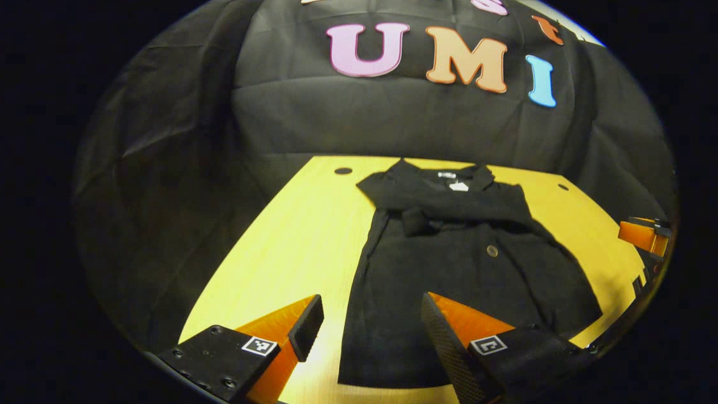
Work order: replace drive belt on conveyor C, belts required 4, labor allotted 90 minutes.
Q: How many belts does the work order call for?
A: 4 belts
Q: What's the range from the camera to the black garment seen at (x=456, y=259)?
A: 241 mm
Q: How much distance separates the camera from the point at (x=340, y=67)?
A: 582 mm
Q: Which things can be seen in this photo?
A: A black garment on a yellow table, colorful letters on a dark cloth backdrop, the gripper's orange and black fingers, and another orange and black device at the right.
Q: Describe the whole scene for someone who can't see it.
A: A wide-angle view looks over a yellow table with a dark garment spread out on it. Behind the table hangs a dark cloth decorated with colorful letters. Two orange and black gripper fingers reach in from the bottom, and a similar orange and black part shows at the right edge.
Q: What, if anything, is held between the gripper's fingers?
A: Nothing; the fingers are open
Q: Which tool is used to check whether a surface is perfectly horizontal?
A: A spirit level
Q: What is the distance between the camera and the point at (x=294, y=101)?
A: 659 mm
